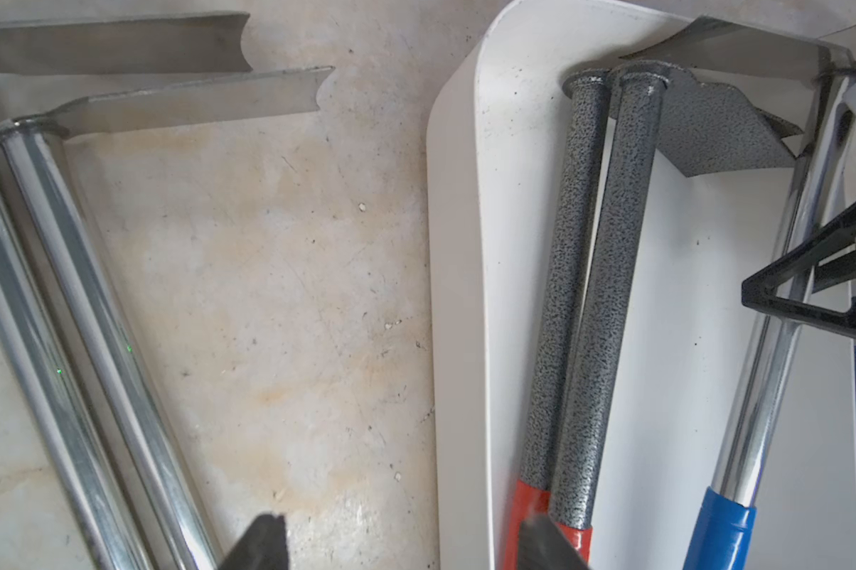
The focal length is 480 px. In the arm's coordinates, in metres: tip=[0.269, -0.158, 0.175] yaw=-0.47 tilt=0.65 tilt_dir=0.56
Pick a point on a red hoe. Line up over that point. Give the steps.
Red hoe: pixel (623, 251)
Spot straight below the gripper: (270, 378)
Offset right in the image: about 0.173 m
Offset up in the image: about 0.060 m
Image right, in the arm's axes = (cos(yaw), sin(yaw)) = (cos(-0.47), sin(-0.47)) = (0.892, -0.453)
Image up, in the arm's axes = (-sin(yaw), cos(yaw)) = (0.453, 0.892)
Move = offset right * image right + offset up * image up = 0.173 * (0.892, -0.453) + 0.060 * (0.453, 0.892) = (0.181, -0.025) m
New position = tip + move = (0.269, -0.158) + (0.181, -0.025) = (0.450, -0.183) m
Distance to move = sqrt(0.181^2 + (-0.025)^2) = 0.183 m
Lined up to begin with (within 0.02 m)? 0.183 >= 0.02, so no
